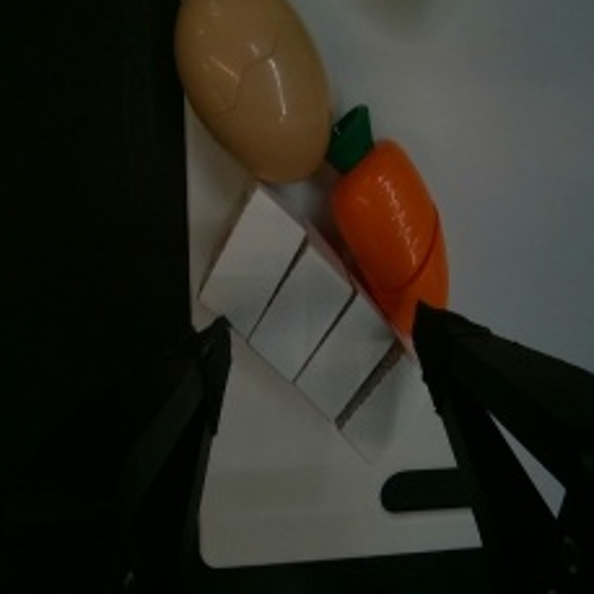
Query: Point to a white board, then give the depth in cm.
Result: <284, 483>, 19.8 cm
